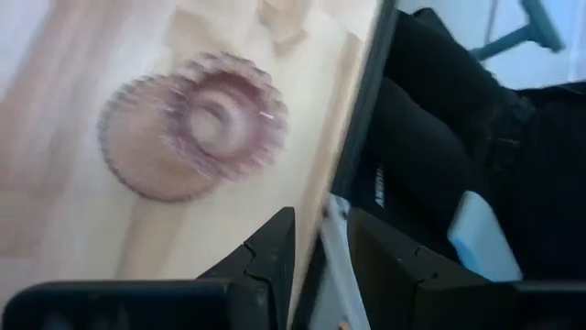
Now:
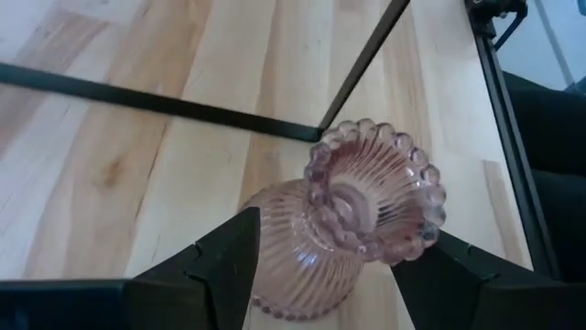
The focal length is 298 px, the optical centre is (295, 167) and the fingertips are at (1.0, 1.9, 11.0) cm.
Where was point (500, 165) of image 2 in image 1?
[361, 43]
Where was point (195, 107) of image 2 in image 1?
out of view
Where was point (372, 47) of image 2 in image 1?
out of view
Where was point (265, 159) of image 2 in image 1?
out of view
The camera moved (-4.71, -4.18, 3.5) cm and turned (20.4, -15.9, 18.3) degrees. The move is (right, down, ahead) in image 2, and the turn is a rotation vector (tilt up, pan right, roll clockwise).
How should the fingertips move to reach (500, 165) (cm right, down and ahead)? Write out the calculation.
Same point in image 1: (361, 43)
Lens distortion: small
Corrected for the turn = (361, 43) rotated by (-20.4, 15.9, -18.3) degrees = (417, 122)
Disparity in x = 417 - 500 = -83 px
Pixels from centre = 417 - 295 = 122 px
Depth = (focal length * move right - pixels from centre * move ahead) / disparity = (298 * (-4.71) - 122 * 3.5) / (-83) = (-1403.58 - 427) / (-83) = -1830.58 / (-83) = 22.1 cm
Right of the camera ~ 15.4 cm
Down from the camera ~ -0.2 cm
Offset = (right, down, depth) - fingertips = (15.4, -0.2, 22.1) - (1.0, 1.9, 11.0) = (14.4, -2.1, 11.1) cm
Between the fingers? no
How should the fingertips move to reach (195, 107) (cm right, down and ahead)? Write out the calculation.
Same point in image 1: out of view, so can't triangulate
Depth by eye ~ 17.6 cm
Right of the camera = (x - centre x) * depth / focal length = (195 - 295) * 17.6 / 298 = -5.9 cm
Down from the camera = (y - centre y) * depth / focal length = (107 - 167) * 17.6 / 298 = -3.5 cm
Offset = (right, down, depth) - fingertips = (-5.9, -3.5, 17.6) - (1.0, 1.9, 11.0) = (-6.9, -5.4, 6.6) cm
Between the fingers? no
